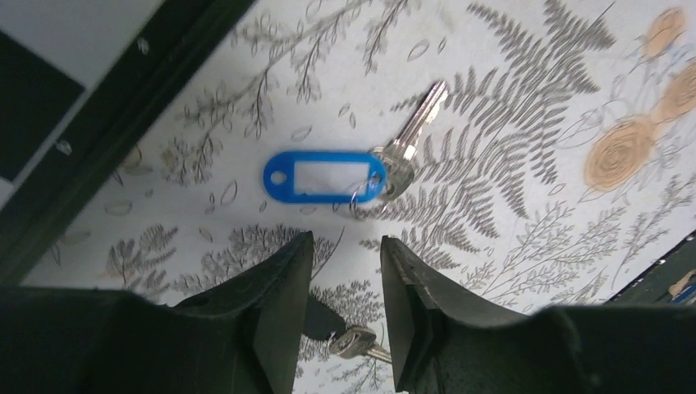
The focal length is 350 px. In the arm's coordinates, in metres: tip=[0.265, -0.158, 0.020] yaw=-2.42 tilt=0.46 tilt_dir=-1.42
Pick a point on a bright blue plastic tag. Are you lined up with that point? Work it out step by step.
Bright blue plastic tag: at (310, 176)
Going straight down, the gripper lands at: (339, 232)
Error right in the image ≈ -0.012 m
Error up in the image ≈ 0.029 m
Image right, in the arm's axes = (cos(yaw), sin(yaw)) = (cos(-2.42), sin(-2.42)) = (-0.751, -0.661)
Image up, in the arm's axes = (-sin(yaw), cos(yaw)) = (0.661, -0.751)
Move = error right × image right + error up × image up = -0.012 × (-0.751, -0.661) + 0.029 × (0.661, -0.751) = (0.028, -0.014) m
New position = tip + move = (0.265, -0.158) + (0.028, -0.014) = (0.293, -0.172) m
Length of the move = √(0.028² + (-0.014)²) = 0.031 m
Lined up (within 0.02 m)? 0.031 ≥ 0.02, so no
